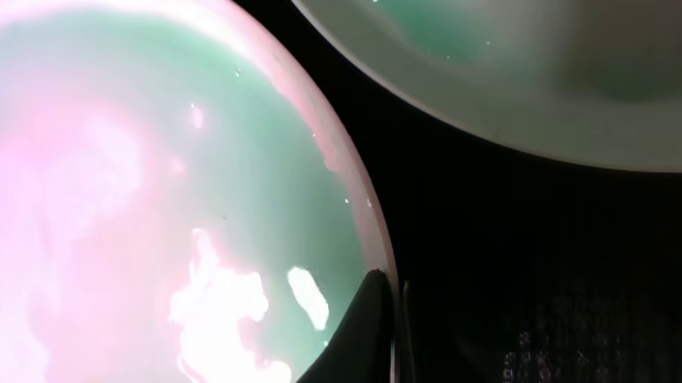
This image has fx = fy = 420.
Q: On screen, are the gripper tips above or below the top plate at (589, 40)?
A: Below.
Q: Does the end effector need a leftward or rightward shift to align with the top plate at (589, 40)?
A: Right.
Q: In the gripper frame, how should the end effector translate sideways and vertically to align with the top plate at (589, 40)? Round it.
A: 4 cm to the right, 6 cm up.
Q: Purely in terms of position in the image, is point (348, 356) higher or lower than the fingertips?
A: Lower.
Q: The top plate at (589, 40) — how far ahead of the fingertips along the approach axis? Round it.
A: 2 cm.
